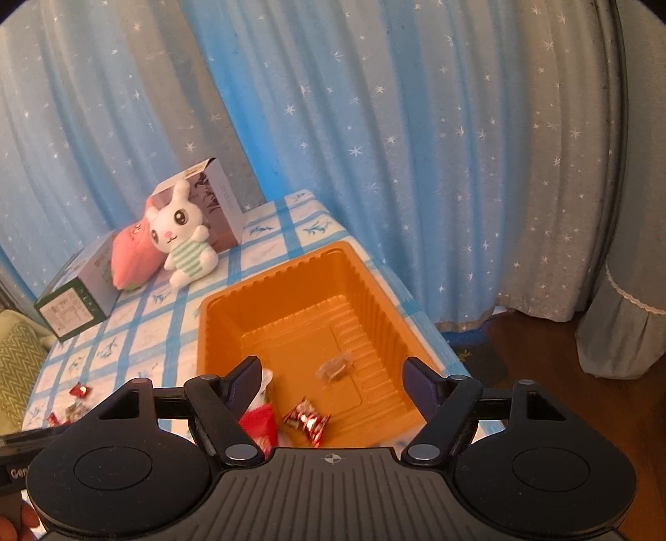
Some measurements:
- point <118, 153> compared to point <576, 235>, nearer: point <118, 153>
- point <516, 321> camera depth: 46.1in
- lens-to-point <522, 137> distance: 28.3in
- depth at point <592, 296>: 38.0in
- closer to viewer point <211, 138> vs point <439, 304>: point <211, 138>
